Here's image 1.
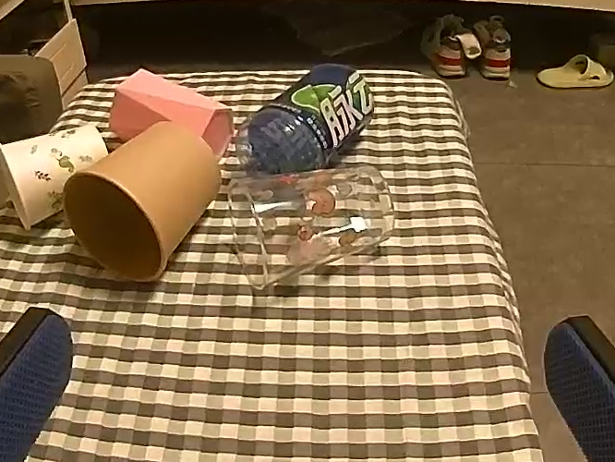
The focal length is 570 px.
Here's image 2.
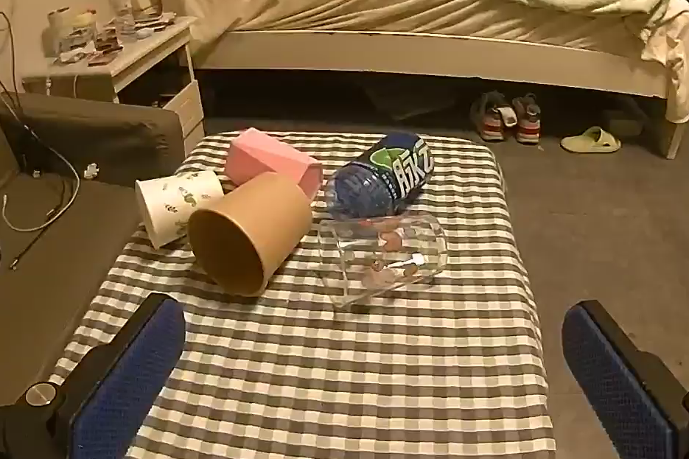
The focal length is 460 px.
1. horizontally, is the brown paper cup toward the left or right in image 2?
Left.
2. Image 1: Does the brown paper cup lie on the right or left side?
Left.
